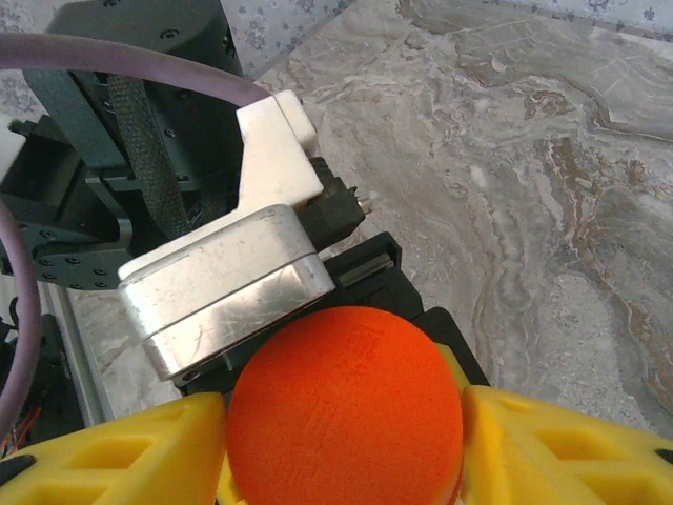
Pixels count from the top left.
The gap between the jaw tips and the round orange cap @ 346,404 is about 1cm.
